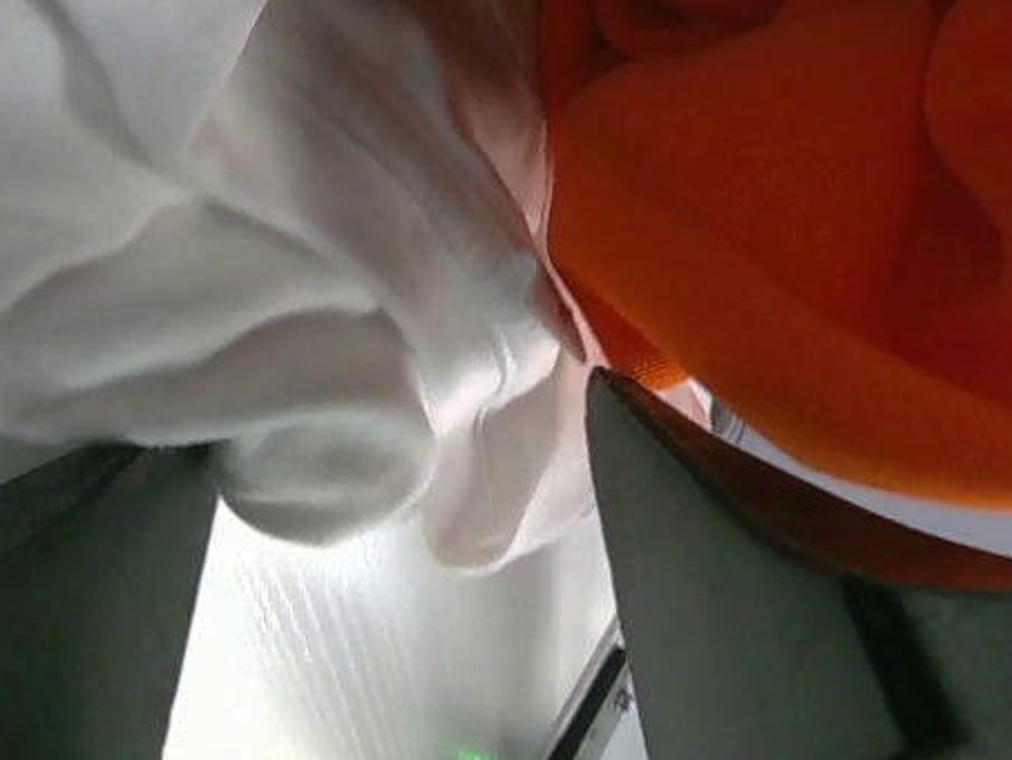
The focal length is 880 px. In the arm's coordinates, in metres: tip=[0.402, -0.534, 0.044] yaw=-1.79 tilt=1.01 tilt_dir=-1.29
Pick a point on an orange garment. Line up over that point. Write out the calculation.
Orange garment: pixel (836, 164)
Spot straight below the gripper: (398, 388)
Error right in the image: about 0.026 m
Error up in the image: about 0.044 m
Image right, in the arm's axes = (cos(yaw), sin(yaw)) = (cos(-1.79), sin(-1.79)) = (-0.217, -0.976)
Image up, in the arm's axes = (-sin(yaw), cos(yaw)) = (0.976, -0.217)
Move = error right * image right + error up * image up = 0.026 * (-0.217, -0.976) + 0.044 * (0.976, -0.217) = (0.037, -0.035) m
New position = tip + move = (0.402, -0.534) + (0.037, -0.035) = (0.439, -0.569) m
Distance to move = sqrt(0.037^2 + (-0.035)^2) = 0.051 m
Already lined up (within 0.02 m)? 0.051 >= 0.02, so no
